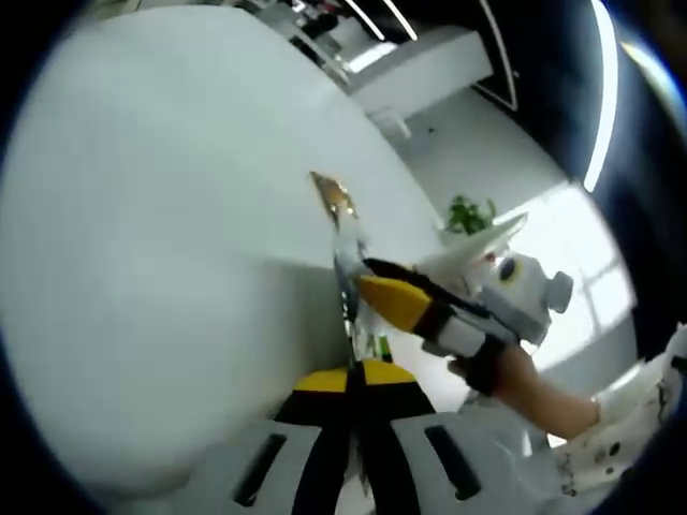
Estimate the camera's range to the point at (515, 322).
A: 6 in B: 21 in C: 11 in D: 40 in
A: 6 in

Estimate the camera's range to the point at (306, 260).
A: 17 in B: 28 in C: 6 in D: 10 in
C: 6 in

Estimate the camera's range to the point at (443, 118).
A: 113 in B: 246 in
A: 113 in

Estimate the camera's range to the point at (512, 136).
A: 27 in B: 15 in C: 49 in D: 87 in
D: 87 in

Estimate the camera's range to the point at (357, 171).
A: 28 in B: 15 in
B: 15 in

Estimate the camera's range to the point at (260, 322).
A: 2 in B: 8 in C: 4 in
C: 4 in

